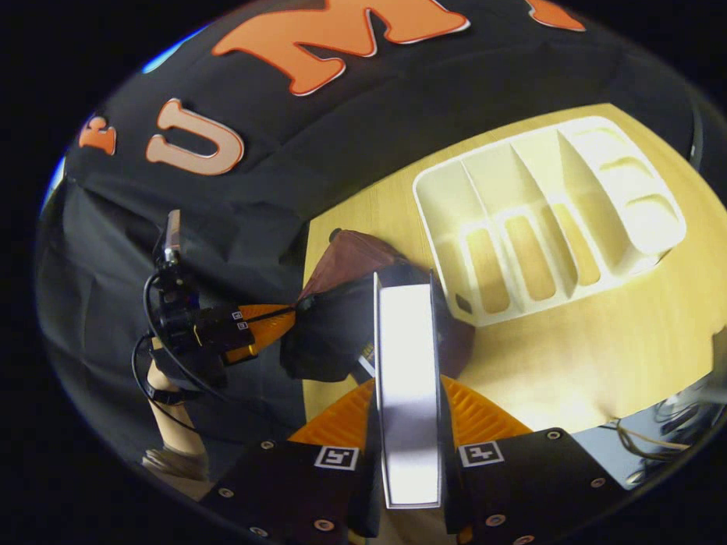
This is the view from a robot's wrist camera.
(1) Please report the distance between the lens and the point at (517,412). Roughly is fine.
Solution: About 30 cm.
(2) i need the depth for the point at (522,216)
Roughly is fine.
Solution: About 40 cm.
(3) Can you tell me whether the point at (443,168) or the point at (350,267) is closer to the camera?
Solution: The point at (443,168).
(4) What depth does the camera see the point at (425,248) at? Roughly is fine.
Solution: About 53 cm.
